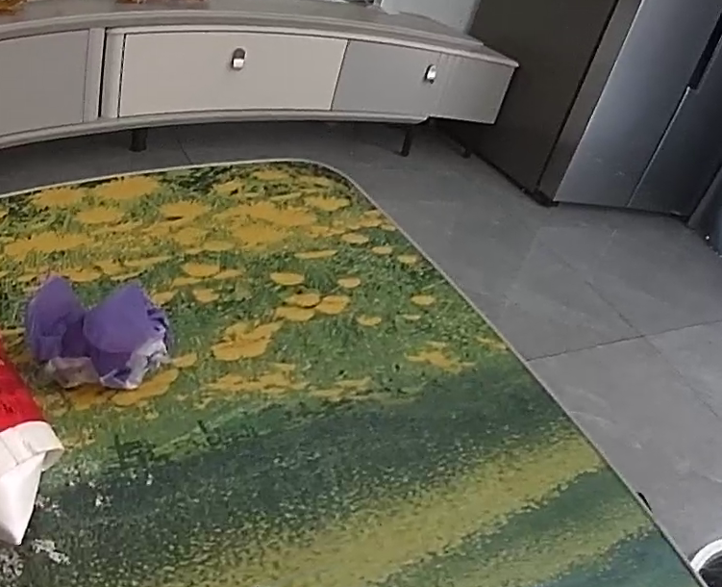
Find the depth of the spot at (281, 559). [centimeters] Roughly 16.9 centimeters.
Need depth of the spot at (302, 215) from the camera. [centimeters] Roughly 35.2 centimeters.
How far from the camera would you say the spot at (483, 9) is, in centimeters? Roughly 182.7 centimeters.
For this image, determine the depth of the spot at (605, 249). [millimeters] Roughly 1615 millimeters.
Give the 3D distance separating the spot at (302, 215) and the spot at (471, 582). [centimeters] Roughly 23.8 centimeters.
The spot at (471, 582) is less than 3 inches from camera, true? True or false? False.
